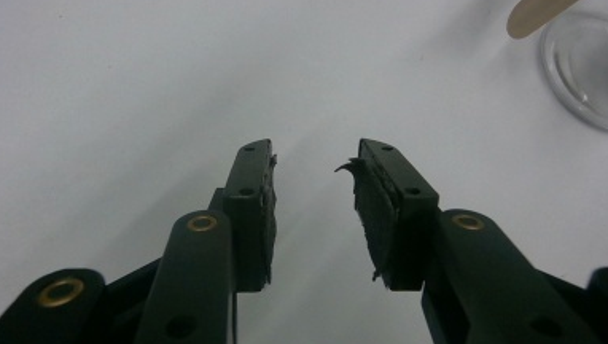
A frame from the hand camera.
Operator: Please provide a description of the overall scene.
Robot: Two dark gripper fingers with worn, ragged inner pads extend from the bottom of the view over a plain, pale surface, with an empty gap between them. In the upper right corner, the rounded end of a flat tan stick and part of a clear, round object are visible.
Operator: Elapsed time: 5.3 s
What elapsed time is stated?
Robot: 5.3 seconds
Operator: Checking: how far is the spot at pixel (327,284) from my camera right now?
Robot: 14.4cm
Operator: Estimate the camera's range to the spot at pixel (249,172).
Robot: 8.7cm
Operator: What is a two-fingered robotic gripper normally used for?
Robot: It is normally used for grasping, holding and moving objects.
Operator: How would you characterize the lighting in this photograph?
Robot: The lighting is rather dim and diffuse, with only soft shadows on the pale surface.
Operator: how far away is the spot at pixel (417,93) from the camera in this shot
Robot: 17.3cm
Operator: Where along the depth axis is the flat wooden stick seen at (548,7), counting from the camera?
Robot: 15.2cm
